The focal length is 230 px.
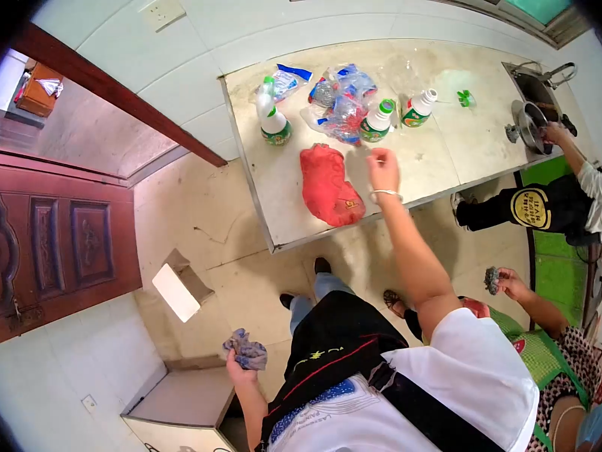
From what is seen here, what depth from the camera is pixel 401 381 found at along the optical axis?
0.188 metres

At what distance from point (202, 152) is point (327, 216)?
0.829 meters

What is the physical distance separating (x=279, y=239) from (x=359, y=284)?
0.950m

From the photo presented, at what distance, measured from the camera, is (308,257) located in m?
1.370

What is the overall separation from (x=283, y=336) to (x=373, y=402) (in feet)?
4.156

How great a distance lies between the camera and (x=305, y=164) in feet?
1.960

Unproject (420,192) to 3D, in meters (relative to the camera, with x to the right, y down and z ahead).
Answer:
(0.337, -0.098, 0.595)

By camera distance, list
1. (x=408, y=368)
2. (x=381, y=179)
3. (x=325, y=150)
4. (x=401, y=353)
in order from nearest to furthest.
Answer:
(x=408, y=368), (x=401, y=353), (x=381, y=179), (x=325, y=150)

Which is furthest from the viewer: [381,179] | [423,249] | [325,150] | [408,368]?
[325,150]

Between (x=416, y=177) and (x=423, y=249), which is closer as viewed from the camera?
(x=423, y=249)

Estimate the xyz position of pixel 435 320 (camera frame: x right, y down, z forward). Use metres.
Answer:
(0.218, 0.150, 0.308)

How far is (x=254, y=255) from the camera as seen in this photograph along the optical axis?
1.379 metres

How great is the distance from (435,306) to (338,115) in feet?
1.594

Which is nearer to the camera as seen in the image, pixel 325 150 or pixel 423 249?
pixel 423 249

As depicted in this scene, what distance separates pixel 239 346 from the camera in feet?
1.788

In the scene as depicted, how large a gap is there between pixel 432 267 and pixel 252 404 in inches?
18.92

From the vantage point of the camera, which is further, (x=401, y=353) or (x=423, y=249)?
(x=423, y=249)

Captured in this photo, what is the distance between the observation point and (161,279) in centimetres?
112.6

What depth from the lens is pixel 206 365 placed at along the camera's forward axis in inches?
53.88

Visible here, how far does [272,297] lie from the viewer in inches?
53.50

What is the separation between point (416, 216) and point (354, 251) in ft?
1.456

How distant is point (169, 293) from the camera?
3.693 feet

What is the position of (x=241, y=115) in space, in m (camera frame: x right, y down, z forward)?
(-0.175, -0.325, 0.615)
